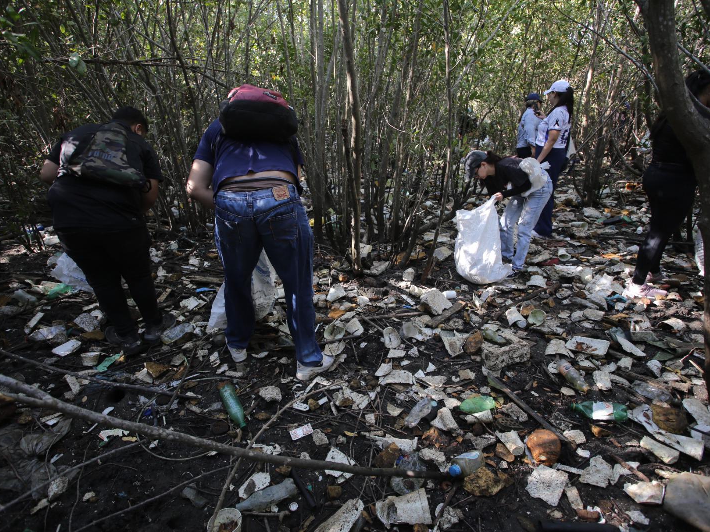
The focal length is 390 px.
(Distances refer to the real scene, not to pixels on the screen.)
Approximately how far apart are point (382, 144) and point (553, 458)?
3.36 m

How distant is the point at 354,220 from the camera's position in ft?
10.7

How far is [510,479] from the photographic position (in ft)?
5.90

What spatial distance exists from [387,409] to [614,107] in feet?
15.6

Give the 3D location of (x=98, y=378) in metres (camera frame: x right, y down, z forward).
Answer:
(-1.55, 0.68, 2.33)

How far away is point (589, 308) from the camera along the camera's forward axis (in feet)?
10.5

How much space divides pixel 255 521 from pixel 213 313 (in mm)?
1481

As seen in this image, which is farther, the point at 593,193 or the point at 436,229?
the point at 593,193

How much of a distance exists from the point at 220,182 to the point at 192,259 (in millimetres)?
2325

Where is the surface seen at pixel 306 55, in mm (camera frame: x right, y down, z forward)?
(-587, -2516, 4661)

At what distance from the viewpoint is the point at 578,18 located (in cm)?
580

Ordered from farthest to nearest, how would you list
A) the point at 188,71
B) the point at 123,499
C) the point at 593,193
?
the point at 593,193 > the point at 188,71 > the point at 123,499

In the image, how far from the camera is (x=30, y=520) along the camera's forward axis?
1627 millimetres

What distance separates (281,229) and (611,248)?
3972 millimetres

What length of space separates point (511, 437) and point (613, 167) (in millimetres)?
5614

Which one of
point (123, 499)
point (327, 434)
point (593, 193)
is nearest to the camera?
point (123, 499)

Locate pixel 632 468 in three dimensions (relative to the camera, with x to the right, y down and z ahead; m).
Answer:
(1.27, 0.93, 1.83)

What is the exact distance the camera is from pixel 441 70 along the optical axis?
130 inches

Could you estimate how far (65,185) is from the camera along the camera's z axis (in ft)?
7.32

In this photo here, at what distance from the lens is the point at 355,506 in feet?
5.53

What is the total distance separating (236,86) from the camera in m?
4.08

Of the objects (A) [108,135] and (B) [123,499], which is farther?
(A) [108,135]

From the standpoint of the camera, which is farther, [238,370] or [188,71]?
[188,71]
